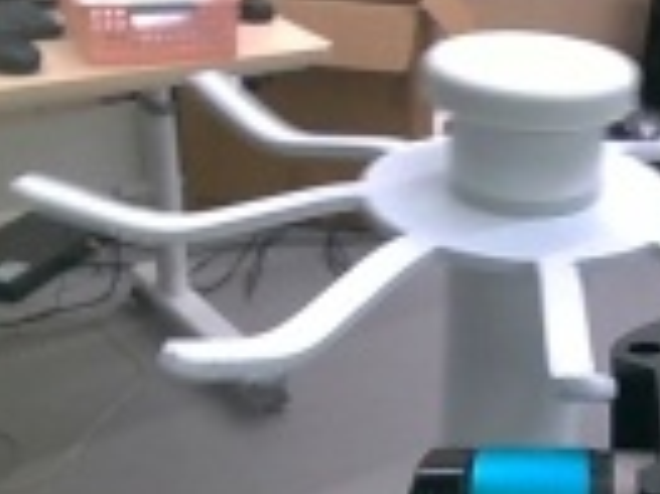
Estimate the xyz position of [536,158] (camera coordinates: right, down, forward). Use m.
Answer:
(0.025, -0.011, 0.129)

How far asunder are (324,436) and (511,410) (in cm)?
171.9

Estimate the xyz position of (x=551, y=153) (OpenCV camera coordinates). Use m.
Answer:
(0.026, -0.011, 0.129)

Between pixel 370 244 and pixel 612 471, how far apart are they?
238.3cm

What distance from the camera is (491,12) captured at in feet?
9.927

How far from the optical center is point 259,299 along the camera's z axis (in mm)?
2247

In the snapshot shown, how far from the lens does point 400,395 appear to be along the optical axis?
1.933 m

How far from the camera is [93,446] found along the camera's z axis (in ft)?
6.007

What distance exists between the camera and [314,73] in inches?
93.23

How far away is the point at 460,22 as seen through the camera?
2.459 m

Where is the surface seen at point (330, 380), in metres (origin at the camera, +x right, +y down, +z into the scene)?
(0.007, 0.238, 1.984)

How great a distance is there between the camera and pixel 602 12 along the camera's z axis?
3.244 m

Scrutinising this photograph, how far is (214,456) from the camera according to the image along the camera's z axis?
179.0cm

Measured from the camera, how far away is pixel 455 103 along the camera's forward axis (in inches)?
5.06
